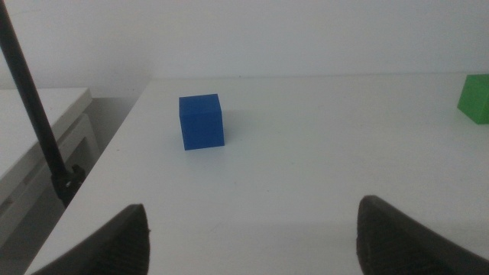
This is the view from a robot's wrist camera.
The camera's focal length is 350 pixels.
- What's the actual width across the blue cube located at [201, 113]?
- 2 inches
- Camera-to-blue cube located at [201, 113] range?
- 17 inches
